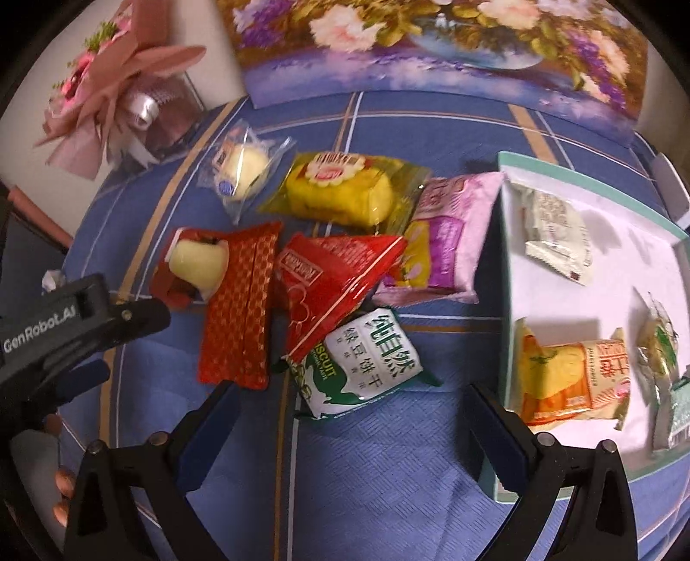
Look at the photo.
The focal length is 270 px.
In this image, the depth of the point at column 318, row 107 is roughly 10.4 inches.
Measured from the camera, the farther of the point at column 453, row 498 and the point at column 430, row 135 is the point at column 430, row 135.
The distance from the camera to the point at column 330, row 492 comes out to 5.1 inches.
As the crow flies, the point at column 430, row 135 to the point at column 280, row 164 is 5.9 inches.
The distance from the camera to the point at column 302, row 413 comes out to 5.7 inches.
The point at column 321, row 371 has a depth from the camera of 5.2 inches.
